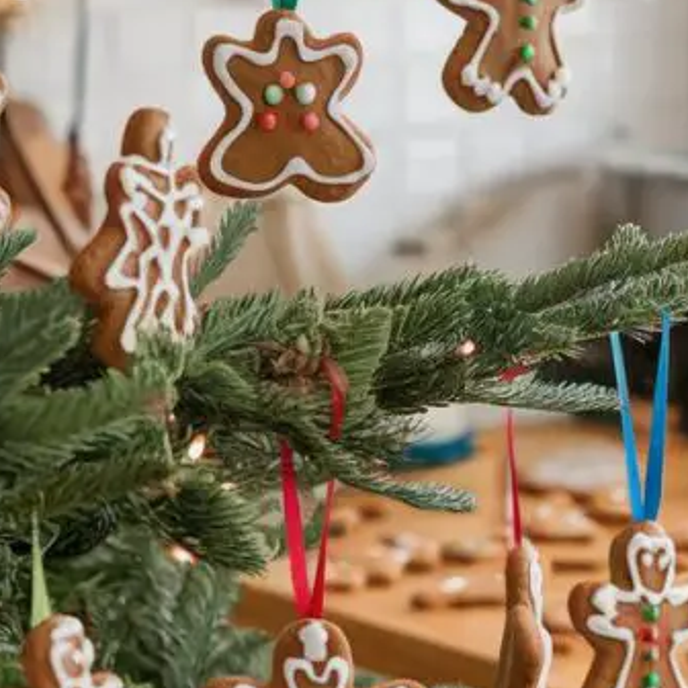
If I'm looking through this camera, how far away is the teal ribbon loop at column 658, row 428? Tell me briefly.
1.35 m or so.
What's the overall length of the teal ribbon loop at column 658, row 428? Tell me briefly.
Maybe 0.08 m.
